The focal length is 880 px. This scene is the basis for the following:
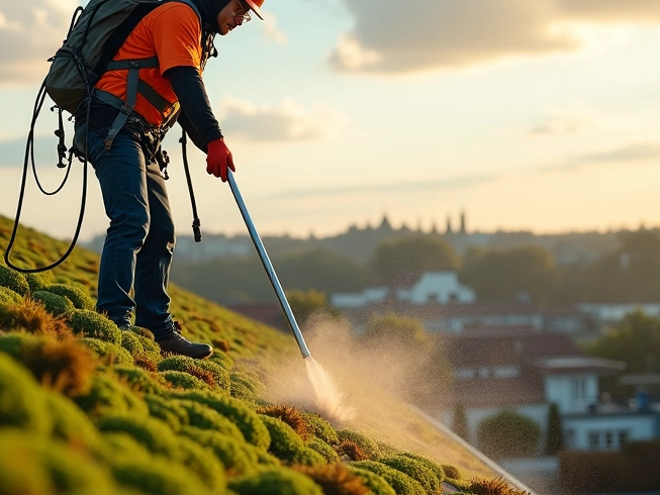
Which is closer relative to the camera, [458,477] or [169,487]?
[169,487]

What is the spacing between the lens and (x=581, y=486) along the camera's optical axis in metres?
43.9

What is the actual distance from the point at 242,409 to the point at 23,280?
11.2ft

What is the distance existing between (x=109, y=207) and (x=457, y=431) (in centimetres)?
4086

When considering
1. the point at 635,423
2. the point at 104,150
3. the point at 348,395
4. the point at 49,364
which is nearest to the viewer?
the point at 49,364

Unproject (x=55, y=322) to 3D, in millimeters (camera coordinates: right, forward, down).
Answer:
(-1980, 6185, 544)

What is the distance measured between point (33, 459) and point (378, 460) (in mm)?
4590

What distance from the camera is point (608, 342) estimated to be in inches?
2950

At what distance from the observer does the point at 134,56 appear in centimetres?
744

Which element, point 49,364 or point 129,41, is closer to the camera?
point 49,364

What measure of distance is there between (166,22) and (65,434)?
433cm

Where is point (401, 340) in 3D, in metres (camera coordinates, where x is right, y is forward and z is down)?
(4.63, 58.60, 6.12)

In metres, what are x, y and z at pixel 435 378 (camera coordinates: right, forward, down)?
(6.15, 53.21, 7.75)

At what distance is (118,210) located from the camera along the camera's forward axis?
7254 mm

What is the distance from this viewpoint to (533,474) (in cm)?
4675

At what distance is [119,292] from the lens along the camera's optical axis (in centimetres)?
722

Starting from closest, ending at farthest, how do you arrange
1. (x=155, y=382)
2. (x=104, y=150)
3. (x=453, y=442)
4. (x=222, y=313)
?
(x=155, y=382) < (x=104, y=150) < (x=453, y=442) < (x=222, y=313)

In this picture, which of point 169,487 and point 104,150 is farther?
point 104,150

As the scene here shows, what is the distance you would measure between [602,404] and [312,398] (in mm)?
54221

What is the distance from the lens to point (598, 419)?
5412 cm

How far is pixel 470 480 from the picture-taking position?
8.77 metres

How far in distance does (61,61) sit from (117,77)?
0.54m

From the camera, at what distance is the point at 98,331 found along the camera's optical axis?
6677mm
